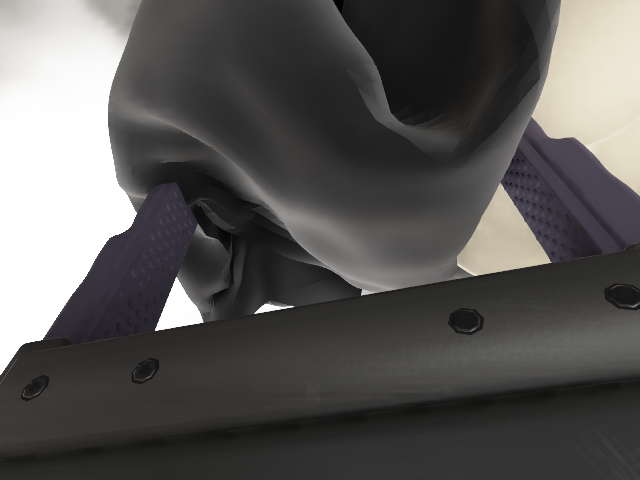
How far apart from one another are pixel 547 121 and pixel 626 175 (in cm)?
4.2

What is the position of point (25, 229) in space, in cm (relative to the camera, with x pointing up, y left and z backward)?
(0.5, 14.7, -20.8)

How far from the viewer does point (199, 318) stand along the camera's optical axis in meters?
0.249

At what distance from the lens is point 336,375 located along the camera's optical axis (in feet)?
0.188

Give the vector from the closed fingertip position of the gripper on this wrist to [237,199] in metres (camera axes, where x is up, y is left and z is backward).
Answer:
(-0.009, 0.035, -0.013)

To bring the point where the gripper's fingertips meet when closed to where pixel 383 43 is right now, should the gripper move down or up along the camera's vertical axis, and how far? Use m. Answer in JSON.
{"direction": "up", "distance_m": 0.026}

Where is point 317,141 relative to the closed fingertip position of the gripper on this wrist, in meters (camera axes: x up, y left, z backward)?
(-0.003, 0.003, 0.060)

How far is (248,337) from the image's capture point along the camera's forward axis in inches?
2.63

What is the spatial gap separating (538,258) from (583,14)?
0.291 feet

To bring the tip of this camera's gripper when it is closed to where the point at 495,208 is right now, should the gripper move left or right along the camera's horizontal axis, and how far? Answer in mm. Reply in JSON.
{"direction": "right", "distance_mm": 71}

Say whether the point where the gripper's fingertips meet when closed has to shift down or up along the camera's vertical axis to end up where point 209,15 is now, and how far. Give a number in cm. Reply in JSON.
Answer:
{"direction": "up", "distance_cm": 2.9}

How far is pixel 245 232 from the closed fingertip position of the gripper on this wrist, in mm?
43

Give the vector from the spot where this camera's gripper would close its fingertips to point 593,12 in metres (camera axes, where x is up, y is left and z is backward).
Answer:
(0.052, -0.089, 0.011)

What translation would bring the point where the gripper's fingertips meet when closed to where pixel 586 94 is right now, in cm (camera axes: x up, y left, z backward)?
(3.0, -9.8, -0.6)

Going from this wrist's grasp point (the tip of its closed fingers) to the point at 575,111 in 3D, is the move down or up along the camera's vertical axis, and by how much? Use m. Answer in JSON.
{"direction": "up", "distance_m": 0.025}

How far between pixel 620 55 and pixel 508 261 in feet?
0.272

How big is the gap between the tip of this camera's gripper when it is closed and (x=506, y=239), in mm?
81

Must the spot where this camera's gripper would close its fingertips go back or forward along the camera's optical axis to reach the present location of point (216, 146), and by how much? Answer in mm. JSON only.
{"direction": "back", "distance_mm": 36}

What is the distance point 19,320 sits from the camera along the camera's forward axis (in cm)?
25.1

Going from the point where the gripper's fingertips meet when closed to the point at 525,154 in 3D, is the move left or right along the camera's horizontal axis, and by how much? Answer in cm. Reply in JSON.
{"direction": "right", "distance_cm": 5.1}
